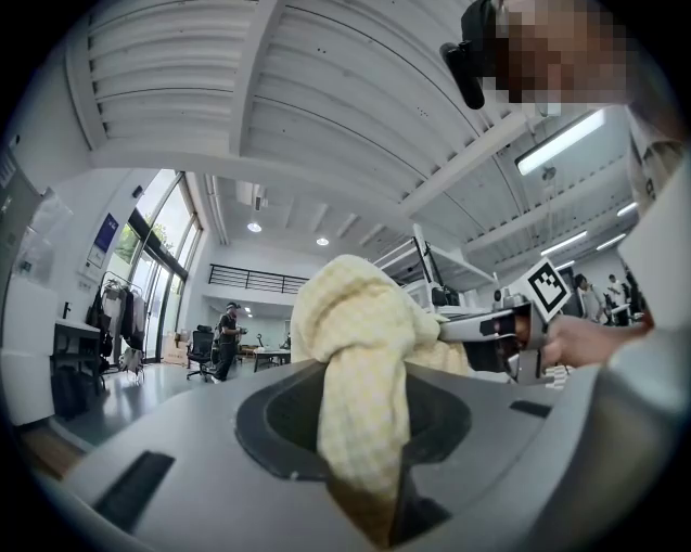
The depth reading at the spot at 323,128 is 1.13 m.
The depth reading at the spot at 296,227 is 7.40 m.
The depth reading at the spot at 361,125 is 1.10 m.
